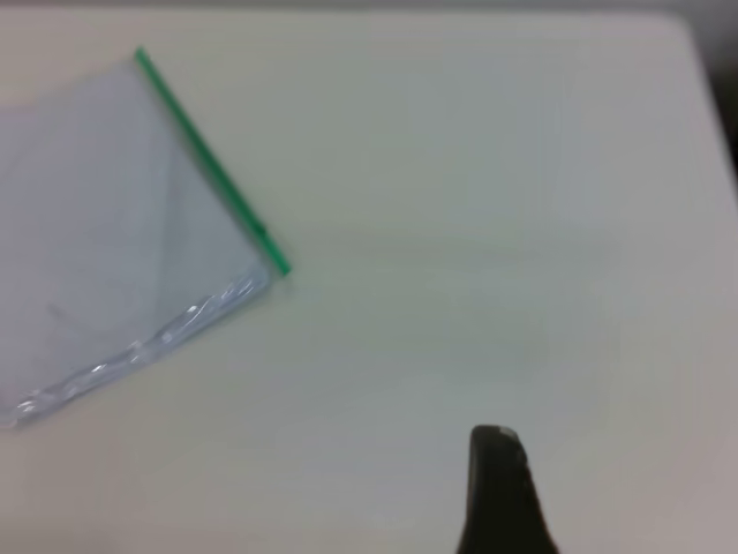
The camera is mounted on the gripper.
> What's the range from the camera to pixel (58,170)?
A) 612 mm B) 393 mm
A
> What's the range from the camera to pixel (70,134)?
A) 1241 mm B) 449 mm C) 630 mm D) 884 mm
C
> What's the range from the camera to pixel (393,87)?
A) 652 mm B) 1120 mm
A
